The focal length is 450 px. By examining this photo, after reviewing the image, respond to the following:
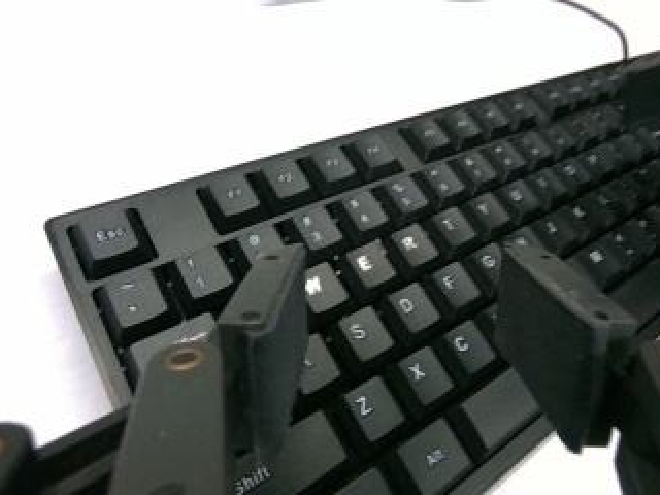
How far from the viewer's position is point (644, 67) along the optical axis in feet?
0.504

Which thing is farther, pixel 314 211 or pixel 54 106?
pixel 54 106

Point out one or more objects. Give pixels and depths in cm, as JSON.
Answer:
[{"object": "letter keys", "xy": [421, 374], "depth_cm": 13.0}]

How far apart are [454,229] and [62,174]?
0.141 m

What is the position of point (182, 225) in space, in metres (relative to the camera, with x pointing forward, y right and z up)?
(0.143, -0.045, 0.007)

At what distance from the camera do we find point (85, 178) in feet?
0.548

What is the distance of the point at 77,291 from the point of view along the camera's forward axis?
12.7cm

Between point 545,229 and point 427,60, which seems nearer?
point 545,229

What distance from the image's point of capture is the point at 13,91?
0.181m

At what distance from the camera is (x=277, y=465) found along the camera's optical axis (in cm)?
11.2

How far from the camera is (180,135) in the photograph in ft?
0.611

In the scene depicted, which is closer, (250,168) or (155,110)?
(250,168)

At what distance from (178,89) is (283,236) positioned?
0.096 meters

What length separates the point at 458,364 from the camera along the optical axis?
0.135 meters

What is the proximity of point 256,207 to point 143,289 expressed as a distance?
4.2 cm

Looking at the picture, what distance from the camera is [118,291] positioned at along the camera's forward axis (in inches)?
4.95

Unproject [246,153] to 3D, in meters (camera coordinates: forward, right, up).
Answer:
(0.188, -0.034, 0.039)

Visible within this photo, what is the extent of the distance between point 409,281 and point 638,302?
0.306 ft
